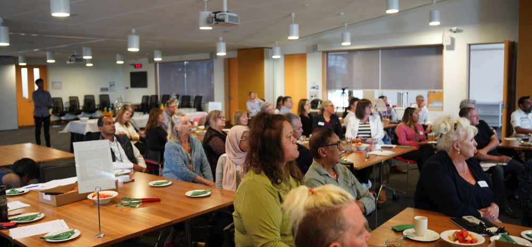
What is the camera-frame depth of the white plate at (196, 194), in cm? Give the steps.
Opposite edges: (185, 194), (211, 193)
Physical size across the line of sight: about 20.4 cm
Size in the image = sqrt((211 - 185)^2 + (194 - 193)^2) = 26 px
Focal length: about 450 px
Depth = focal length * physical size / size in the image = 450 * 20.4 / 26 = 353.1 cm
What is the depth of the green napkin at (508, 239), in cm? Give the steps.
Opposite edges: (499, 237), (517, 243)
Physical size across the line of sight: about 9.2 cm
Size in the image = sqrt((517 - 499)^2 + (243 - 237)^2) = 19 px
Depth = focal length * physical size / size in the image = 450 * 9.2 / 19 = 217.9 cm
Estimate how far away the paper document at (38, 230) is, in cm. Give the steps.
Opposite edges: (9, 234), (66, 223)
Physical size across the line of sight: about 36.1 cm
Size in the image = sqrt((66 - 9)^2 + (234 - 223)^2) = 58 px
Depth = focal length * physical size / size in the image = 450 * 36.1 / 58 = 280.1 cm
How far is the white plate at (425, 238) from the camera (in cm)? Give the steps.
Opposite edges: (402, 233), (440, 236)
Physical size across the line of sight: about 20.5 cm
Size in the image = sqrt((440 - 402)^2 + (236 - 233)^2) = 38 px
Depth = focal length * physical size / size in the image = 450 * 20.5 / 38 = 242.8 cm
